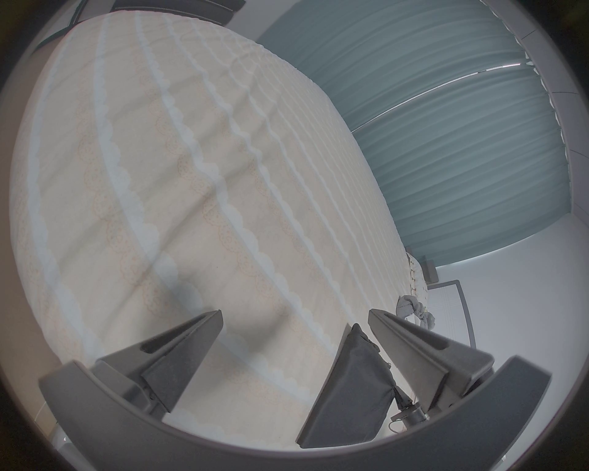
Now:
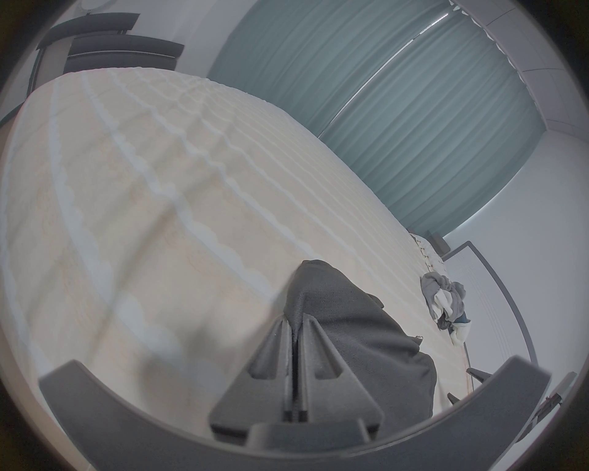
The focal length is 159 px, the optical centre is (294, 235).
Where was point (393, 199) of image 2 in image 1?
[402, 215]
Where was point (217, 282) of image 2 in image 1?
[237, 258]
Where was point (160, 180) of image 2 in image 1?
[205, 157]
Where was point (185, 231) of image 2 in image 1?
[220, 210]
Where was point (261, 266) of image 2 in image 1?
[271, 253]
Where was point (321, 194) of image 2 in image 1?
[337, 197]
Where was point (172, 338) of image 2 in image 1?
[197, 295]
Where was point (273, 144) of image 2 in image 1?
[307, 135]
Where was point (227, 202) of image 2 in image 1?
[257, 190]
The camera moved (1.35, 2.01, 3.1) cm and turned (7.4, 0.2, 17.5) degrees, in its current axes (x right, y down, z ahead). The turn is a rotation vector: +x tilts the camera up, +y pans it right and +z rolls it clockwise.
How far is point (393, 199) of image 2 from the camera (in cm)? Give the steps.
Match in image 1: (402, 215)
Lens distortion: too large to triangulate
Estimated depth ≈ 141.8 cm
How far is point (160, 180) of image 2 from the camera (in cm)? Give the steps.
Match in image 1: (205, 157)
Lens distortion: too large to triangulate
Estimated depth ≈ 11.4 cm
